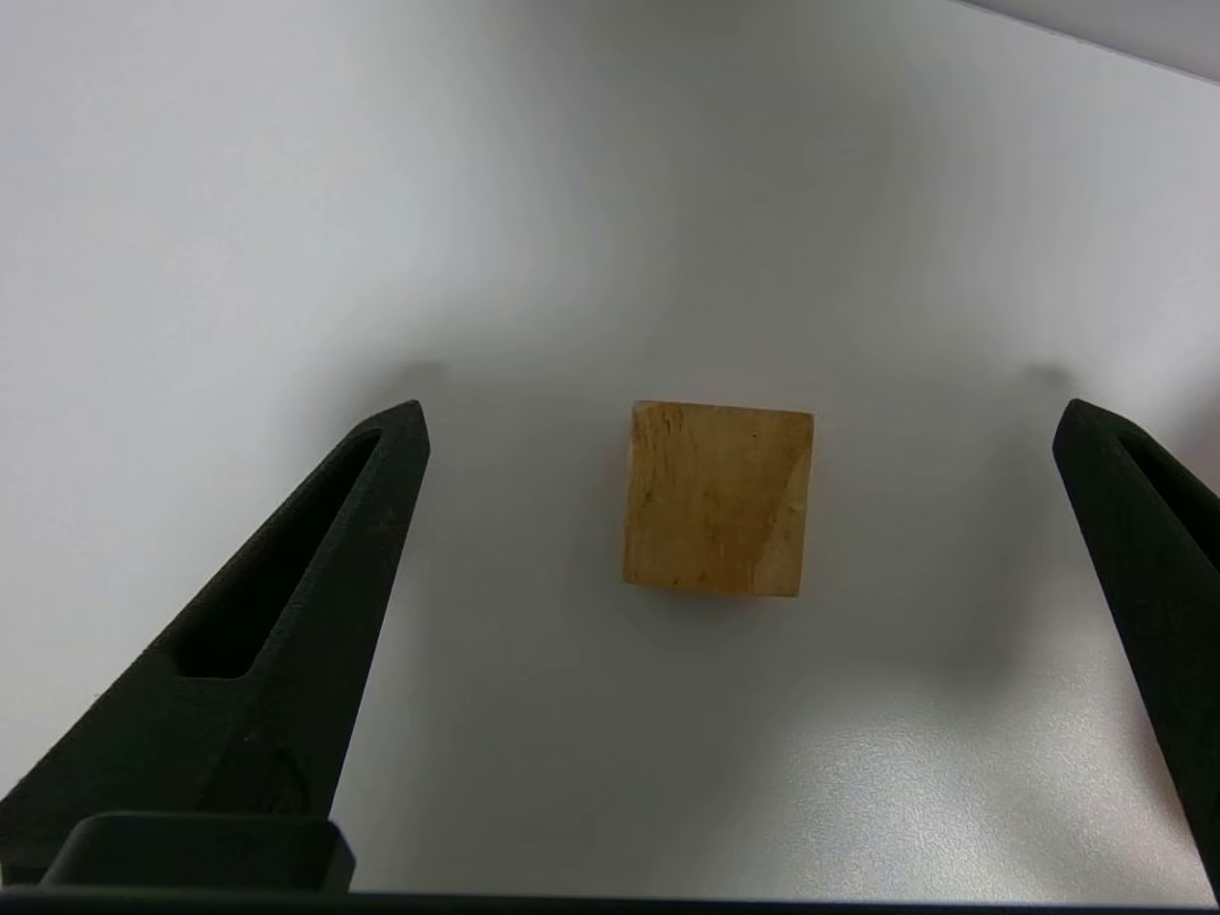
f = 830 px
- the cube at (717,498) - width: 0.025 m
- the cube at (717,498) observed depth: 0.116 m
